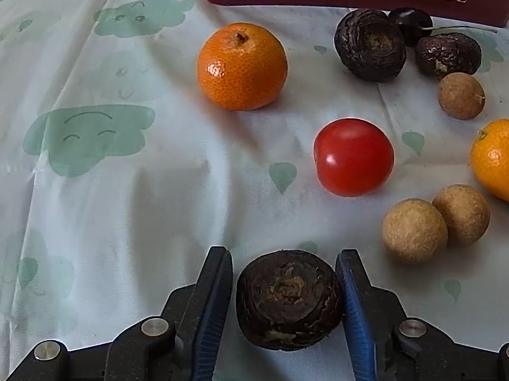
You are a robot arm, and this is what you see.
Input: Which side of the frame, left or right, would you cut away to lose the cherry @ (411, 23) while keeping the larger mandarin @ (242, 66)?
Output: right
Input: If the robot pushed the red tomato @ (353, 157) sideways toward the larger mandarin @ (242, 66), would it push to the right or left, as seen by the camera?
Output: left
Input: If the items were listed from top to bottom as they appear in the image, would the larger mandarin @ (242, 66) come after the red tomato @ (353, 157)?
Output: no
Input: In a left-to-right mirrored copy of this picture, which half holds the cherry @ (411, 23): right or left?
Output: left
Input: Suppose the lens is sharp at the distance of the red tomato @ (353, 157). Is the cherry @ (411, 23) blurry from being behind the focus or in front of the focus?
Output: behind the focus
